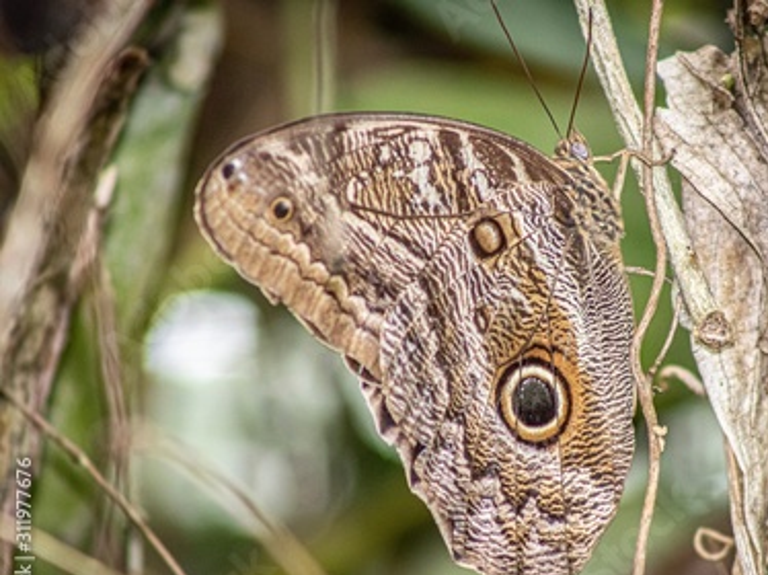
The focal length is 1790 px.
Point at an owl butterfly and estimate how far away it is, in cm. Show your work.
Location: (454, 315)
Edges: (311, 122), (606, 524)
Size in pixels = sqrt((606 - 311)^2 + (524 - 122)^2) = 499 px
Actual size ≈ 8.3 cm
Depth = focal length * actual size / size in pixels = 1790 * 8.3 / 499 = 29.8 cm
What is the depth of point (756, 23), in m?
0.27
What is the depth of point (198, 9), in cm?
38.8
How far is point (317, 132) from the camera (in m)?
0.29
